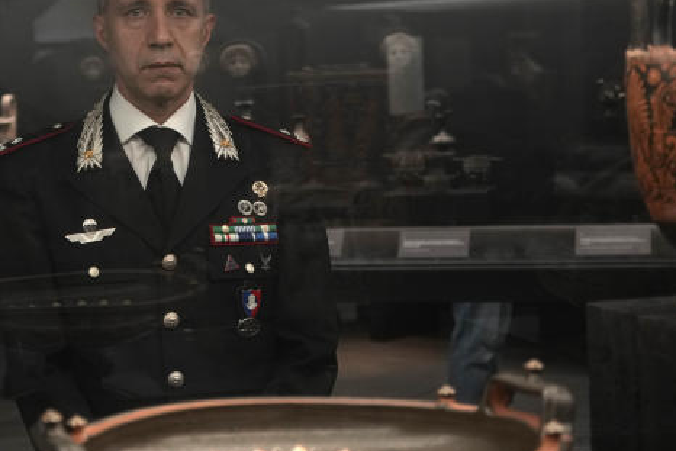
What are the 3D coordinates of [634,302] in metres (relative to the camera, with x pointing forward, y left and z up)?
(2.53, -0.50, -0.13)

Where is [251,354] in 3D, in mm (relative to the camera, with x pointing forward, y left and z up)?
(2454, 143, -215)

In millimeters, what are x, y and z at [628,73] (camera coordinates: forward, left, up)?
(2481, -478, 252)

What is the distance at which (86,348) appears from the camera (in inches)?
96.3

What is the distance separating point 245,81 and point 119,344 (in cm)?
49

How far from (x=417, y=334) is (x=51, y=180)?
0.69 m

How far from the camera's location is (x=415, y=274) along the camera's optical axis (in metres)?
2.62

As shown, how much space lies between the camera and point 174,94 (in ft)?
8.00

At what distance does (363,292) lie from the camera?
8.42ft

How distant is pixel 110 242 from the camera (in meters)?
2.42

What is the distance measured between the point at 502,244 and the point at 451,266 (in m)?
0.10

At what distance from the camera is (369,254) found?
2.58 metres

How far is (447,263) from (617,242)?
0.30 metres

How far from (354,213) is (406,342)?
0.24 metres

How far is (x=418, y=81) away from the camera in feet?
8.51

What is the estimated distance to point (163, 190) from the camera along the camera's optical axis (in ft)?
8.01

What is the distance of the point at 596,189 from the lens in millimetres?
2665

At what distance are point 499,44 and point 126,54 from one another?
0.67m
